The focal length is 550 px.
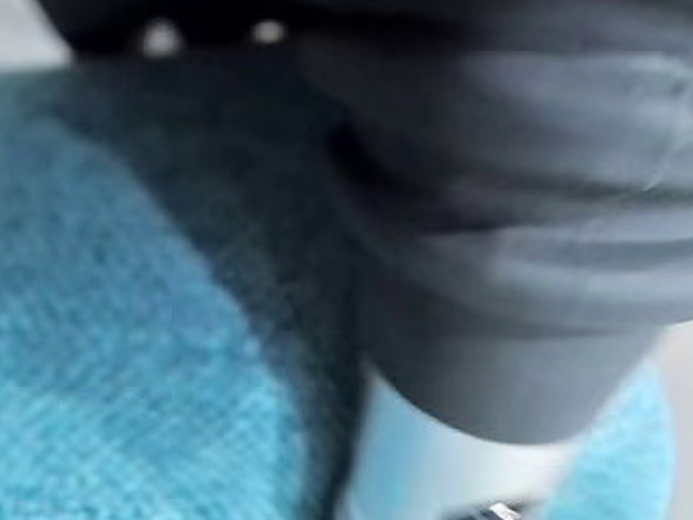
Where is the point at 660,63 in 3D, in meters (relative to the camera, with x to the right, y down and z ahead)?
(0.038, -0.024, 0.072)

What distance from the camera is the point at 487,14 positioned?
7.2cm

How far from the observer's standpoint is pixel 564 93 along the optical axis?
7.1 cm

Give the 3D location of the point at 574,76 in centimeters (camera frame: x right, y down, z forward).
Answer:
(2.8, -2.2, 7.1)

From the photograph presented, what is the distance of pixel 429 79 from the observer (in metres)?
0.074

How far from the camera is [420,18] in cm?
7.7

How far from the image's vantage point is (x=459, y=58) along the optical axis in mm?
73

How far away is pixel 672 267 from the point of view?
79 millimetres

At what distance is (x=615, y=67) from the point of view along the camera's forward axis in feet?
0.235

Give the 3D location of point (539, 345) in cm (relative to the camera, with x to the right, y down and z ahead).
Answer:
(2.6, 1.2, 7.8)

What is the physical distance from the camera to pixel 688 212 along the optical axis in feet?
0.261

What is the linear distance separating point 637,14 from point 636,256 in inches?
1.19

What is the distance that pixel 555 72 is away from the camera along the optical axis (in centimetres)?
7.1
